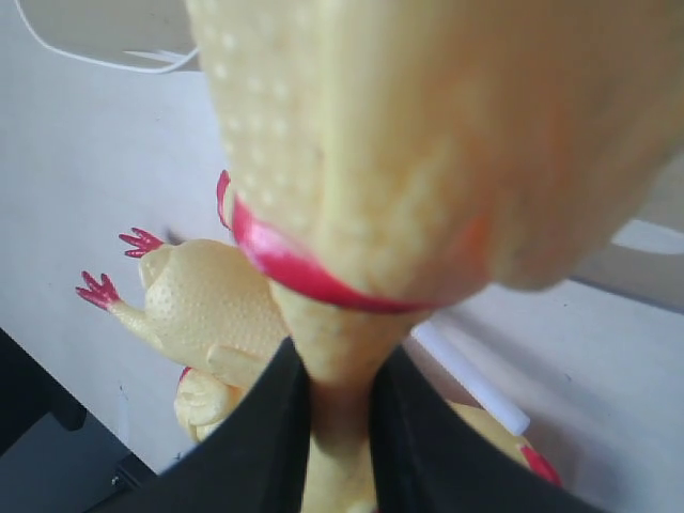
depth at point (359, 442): 4.2 in.
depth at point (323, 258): 2.7 in.
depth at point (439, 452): 2.8 in.
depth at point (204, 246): 13.7 in.
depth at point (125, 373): 22.1 in.
